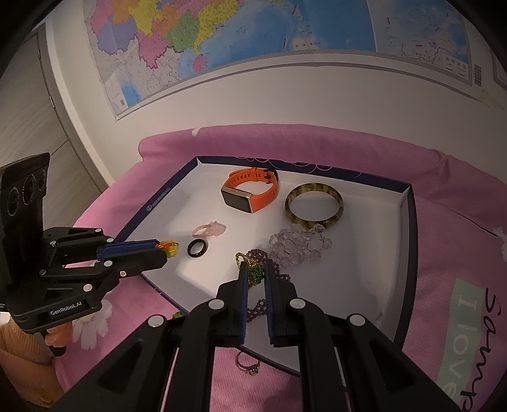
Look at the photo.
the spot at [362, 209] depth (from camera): 18.0 centimeters.
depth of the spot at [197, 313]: 7.2 centimeters.
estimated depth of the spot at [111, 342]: 13.7 centimeters.
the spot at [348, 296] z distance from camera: 13.0 centimeters.
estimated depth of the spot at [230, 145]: 32.9 centimeters.
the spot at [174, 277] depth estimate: 18.1 centimeters.
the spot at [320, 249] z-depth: 15.8 centimeters.
